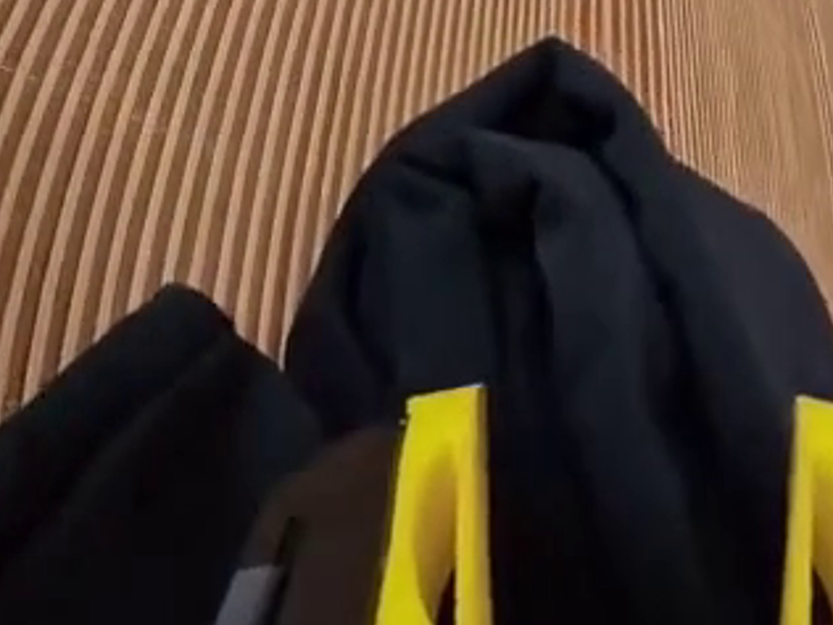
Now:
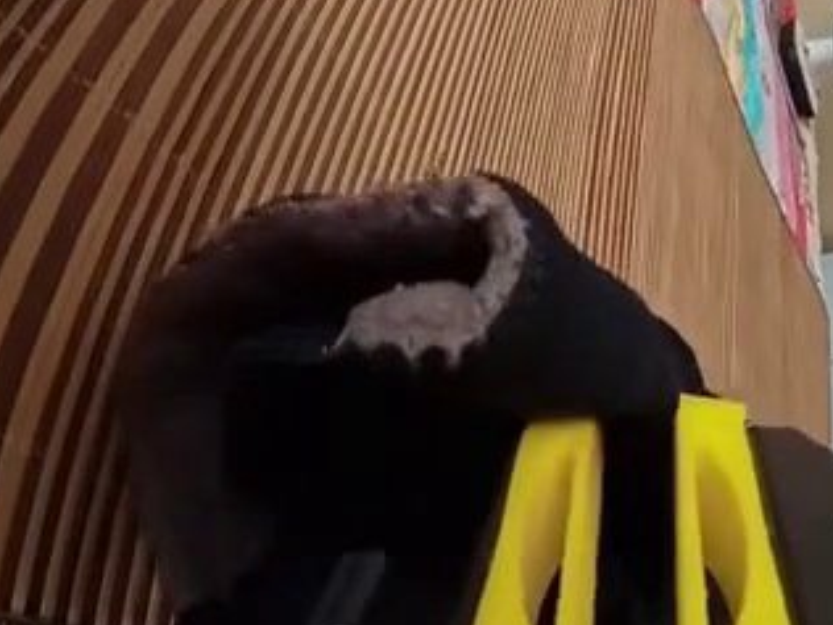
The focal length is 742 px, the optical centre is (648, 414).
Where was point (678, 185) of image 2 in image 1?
[726, 58]
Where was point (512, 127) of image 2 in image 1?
[417, 65]
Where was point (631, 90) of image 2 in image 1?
out of view
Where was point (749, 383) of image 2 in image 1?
out of view
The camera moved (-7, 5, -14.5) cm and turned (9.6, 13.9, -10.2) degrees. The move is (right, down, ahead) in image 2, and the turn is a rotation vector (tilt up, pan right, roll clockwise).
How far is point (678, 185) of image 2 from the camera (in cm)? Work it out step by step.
Match in image 1: (726, 58)
Lens distortion: too large to triangulate
Depth ≈ 77.0 cm
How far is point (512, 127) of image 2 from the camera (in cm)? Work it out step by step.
Match in image 1: (417, 65)
Lens distortion: too large to triangulate
Depth ≈ 45.2 cm
